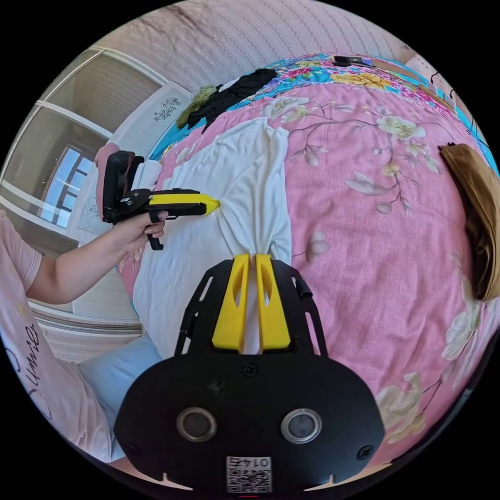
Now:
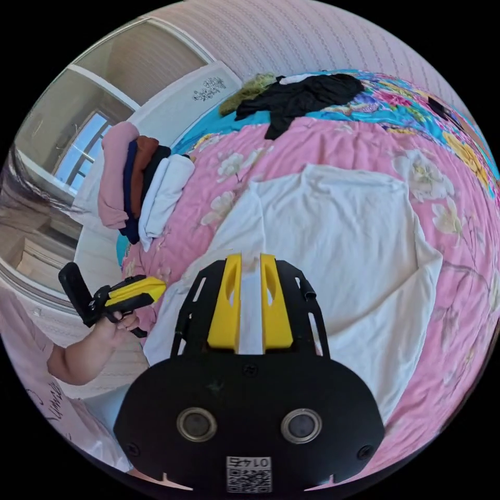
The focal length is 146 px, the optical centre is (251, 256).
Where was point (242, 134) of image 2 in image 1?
[190, 136]
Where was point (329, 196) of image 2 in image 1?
[223, 143]
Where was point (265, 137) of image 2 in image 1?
[202, 132]
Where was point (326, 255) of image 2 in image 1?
[220, 166]
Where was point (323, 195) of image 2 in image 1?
[220, 145]
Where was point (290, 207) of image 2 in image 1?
[208, 158]
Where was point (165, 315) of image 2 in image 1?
[147, 252]
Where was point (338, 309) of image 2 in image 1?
[226, 182]
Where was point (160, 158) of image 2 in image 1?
[137, 164]
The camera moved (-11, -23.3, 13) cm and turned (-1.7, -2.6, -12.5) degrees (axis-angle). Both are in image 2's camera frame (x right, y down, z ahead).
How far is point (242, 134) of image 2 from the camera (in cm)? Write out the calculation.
In image 1: (190, 136)
Lens distortion: too large to triangulate
Depth by eye ≈ 40.1 cm
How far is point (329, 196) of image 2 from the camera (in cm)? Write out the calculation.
In image 1: (223, 143)
Lens distortion: too large to triangulate
Depth by eye ≈ 19.0 cm
